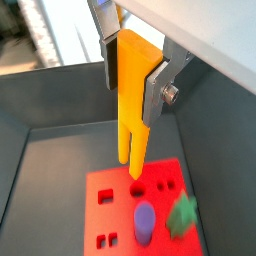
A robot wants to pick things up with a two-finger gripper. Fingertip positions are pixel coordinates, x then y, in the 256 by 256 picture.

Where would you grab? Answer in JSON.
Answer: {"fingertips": [[128, 218], [160, 228]]}

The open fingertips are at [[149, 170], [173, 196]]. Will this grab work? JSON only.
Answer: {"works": false, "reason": "misses"}

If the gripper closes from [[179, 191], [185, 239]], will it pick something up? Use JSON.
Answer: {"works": true}

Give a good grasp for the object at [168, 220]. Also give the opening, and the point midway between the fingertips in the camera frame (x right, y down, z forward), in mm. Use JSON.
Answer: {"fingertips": [[169, 199], [196, 232]], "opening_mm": 55, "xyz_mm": [98, 111, 263]}

